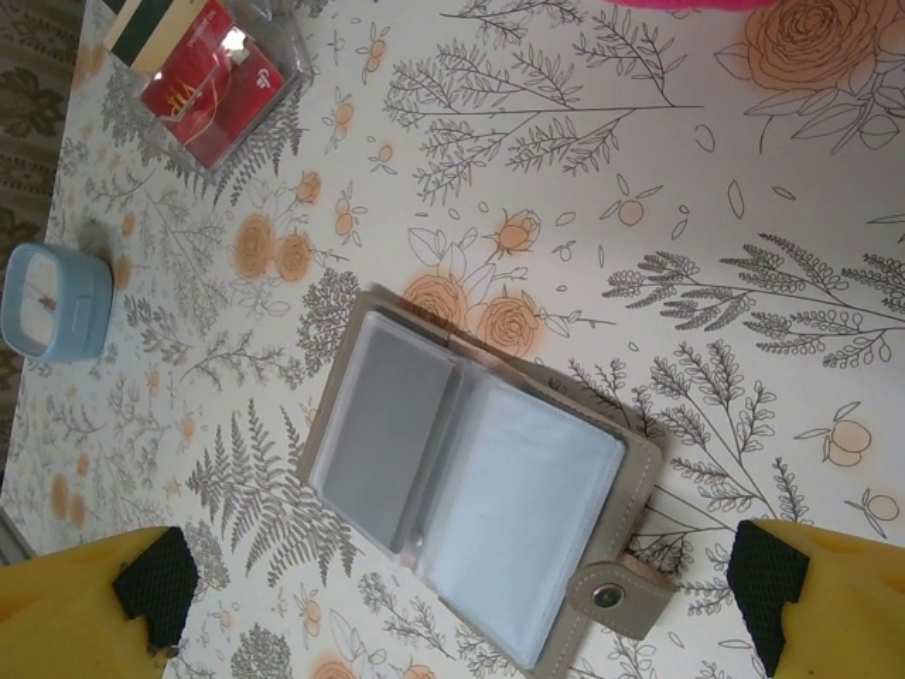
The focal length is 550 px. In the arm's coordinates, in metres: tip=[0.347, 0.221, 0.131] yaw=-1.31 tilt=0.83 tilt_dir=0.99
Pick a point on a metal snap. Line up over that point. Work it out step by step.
Metal snap: pixel (608, 594)
Going straight down, the gripper lands at: (655, 482)
Gap right in the picture ≈ -0.009 m
Gap up in the picture ≈ -0.032 m
Picture right, in the arm's axes = (cos(yaw), sin(yaw)) = (cos(-1.31), sin(-1.31)) = (0.258, -0.966)
Picture up, in the arm's axes = (-sin(yaw), cos(yaw)) = (0.966, 0.258)
Move = gap right × picture right + gap up × picture up = -0.009 × (0.258, -0.966) + (-0.032) × (0.966, 0.258) = (-0.033, 0.000) m
Goal = tip + move = (0.347, 0.221) + (-0.033, 0.000) = (0.314, 0.221) m
Distance to move = √((-0.033)² + 0.000²) = 0.033 m
Lined up before moving (within 0.02 m)? 0.033 ≥ 0.02, so no
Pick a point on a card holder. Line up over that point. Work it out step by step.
Card holder: pixel (498, 488)
Going straight down, the gripper lands at: (655, 482)
Gap right in the picture ≈ -0.060 m
Gap up in the picture ≈ -0.006 m
Picture right, in the arm's axes = (cos(yaw), sin(yaw)) = (cos(-1.31), sin(-1.31)) = (0.258, -0.966)
Picture up, in the arm's axes = (-sin(yaw), cos(yaw)) = (0.966, 0.258)
Move = gap right × picture right + gap up × picture up = -0.060 × (0.258, -0.966) + (-0.006) × (0.966, 0.258) = (-0.021, 0.056) m
Goal = tip + move = (0.347, 0.221) + (-0.021, 0.056) = (0.326, 0.277) m
Distance to move = √((-0.021)² + 0.056²) = 0.060 m
Lined up before moving (within 0.02 m)? 0.060 ≥ 0.02, so no
